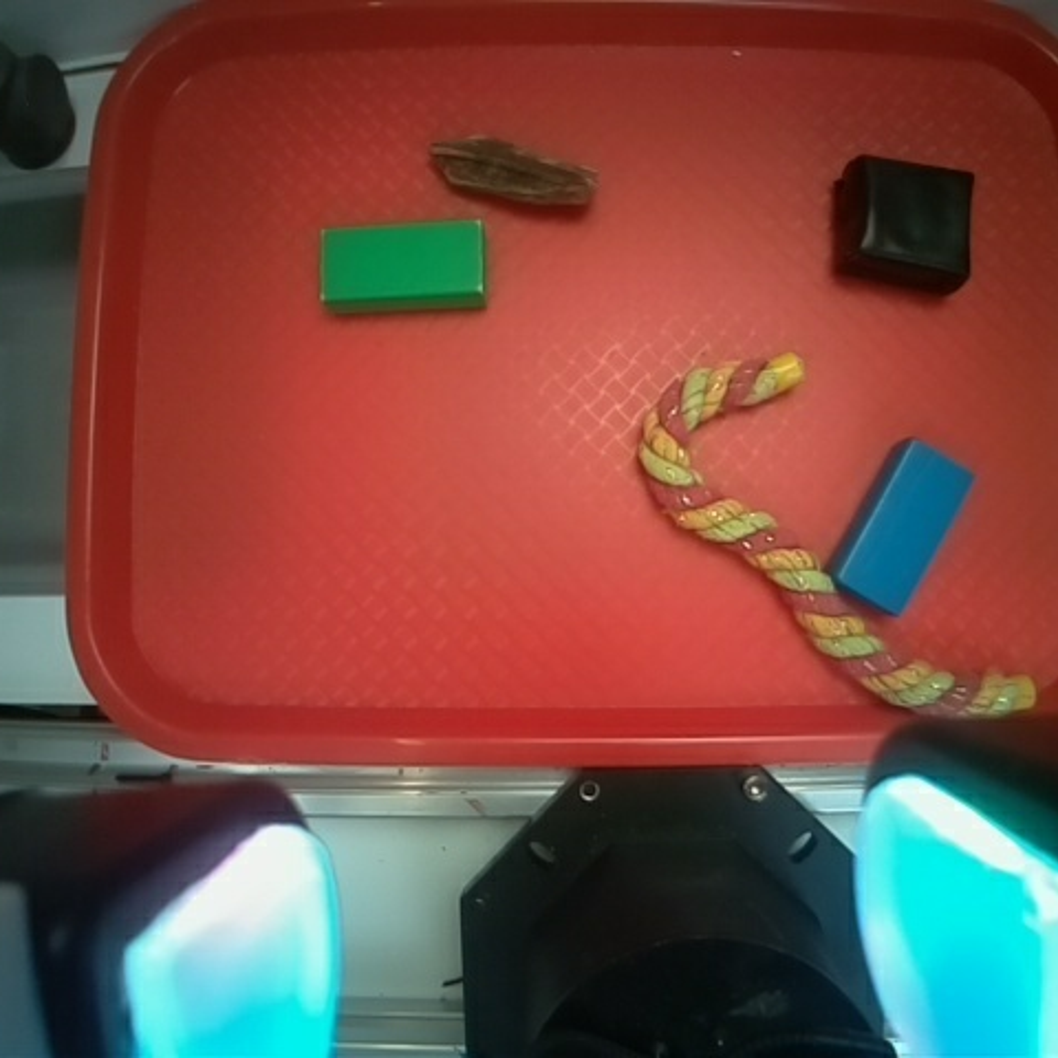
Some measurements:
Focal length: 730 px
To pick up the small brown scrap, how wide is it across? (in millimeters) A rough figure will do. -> About 21 millimeters across.
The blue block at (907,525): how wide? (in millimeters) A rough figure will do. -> Somewhere near 30 millimeters.
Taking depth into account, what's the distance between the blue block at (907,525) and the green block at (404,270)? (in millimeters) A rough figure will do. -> Around 204 millimeters, point to point.
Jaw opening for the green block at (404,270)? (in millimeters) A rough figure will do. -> Around 32 millimeters across.
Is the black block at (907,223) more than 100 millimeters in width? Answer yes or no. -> no
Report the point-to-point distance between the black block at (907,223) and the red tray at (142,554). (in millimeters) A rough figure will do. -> 307 millimeters
